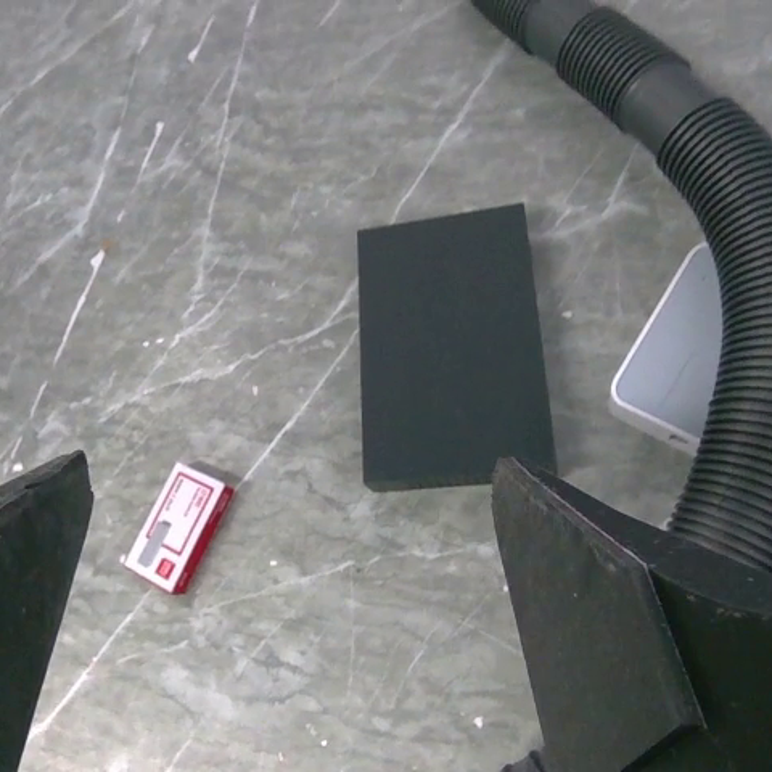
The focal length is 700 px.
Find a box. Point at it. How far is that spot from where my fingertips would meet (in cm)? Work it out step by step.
Where the fingertips would meet: pixel (291, 470), depth ~ 14.9 cm
Box: pixel (166, 554), depth ~ 40.3 cm
Forward = object depth - fingertip depth = 40.3 - 14.9 = 25.4 cm
Right of the fingertips ~ -8.2 cm
Down from the fingertips ~ 8.0 cm
Straight-line distance = sqrt(forward**2 + right**2 + down**2) = sqrt(25.4**2 + (-8.2)**2 + 8.0**2) = 27.9 cm
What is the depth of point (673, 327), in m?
0.35
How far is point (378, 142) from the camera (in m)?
0.48
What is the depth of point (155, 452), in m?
0.45
